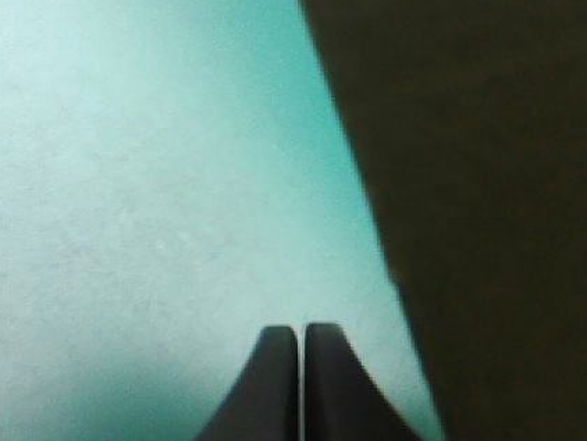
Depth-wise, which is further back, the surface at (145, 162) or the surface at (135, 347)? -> The surface at (145, 162).
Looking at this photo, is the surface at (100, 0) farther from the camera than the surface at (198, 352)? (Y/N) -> Y.
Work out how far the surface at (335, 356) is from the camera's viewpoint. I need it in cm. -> 10.4 cm.
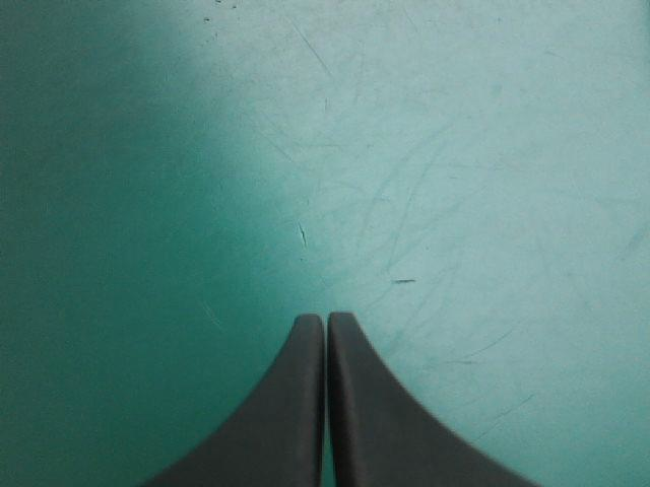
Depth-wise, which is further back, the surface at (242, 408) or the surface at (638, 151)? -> The surface at (638, 151).
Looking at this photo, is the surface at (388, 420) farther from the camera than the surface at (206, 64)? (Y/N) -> N.
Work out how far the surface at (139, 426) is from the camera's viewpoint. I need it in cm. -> 21.4 cm.
